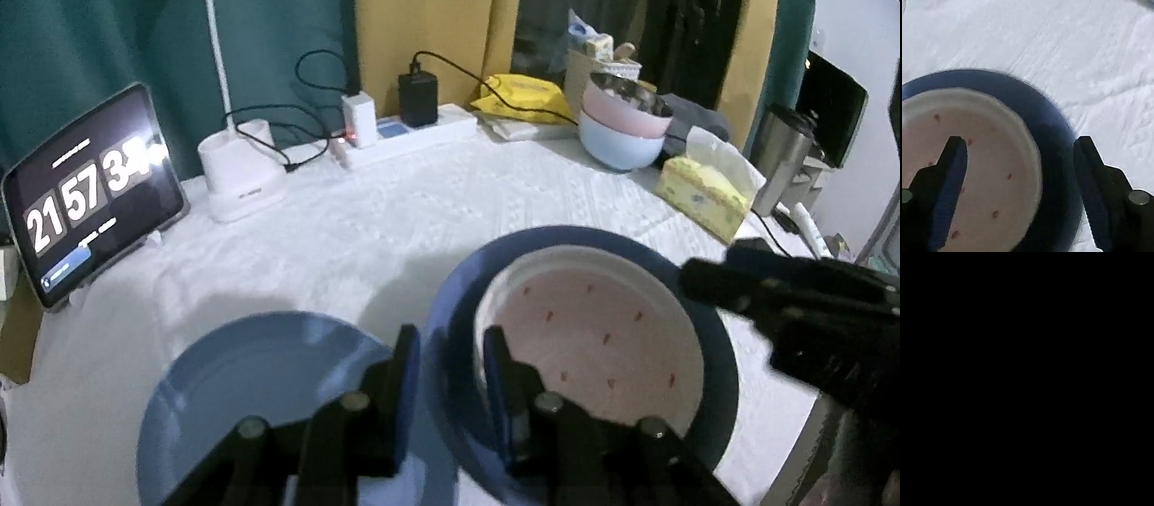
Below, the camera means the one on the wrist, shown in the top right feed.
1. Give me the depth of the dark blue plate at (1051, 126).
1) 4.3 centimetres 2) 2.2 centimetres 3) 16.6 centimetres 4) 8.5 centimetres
3)
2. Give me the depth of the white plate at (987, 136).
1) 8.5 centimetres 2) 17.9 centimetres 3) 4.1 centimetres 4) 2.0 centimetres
2)
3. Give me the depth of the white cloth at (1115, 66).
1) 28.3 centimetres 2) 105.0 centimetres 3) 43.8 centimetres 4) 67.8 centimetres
1)
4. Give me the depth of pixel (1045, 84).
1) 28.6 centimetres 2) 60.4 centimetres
1)
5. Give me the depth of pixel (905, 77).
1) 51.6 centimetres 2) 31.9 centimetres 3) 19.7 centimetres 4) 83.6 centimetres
2)
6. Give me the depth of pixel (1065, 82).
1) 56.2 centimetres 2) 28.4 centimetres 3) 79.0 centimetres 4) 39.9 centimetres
2)
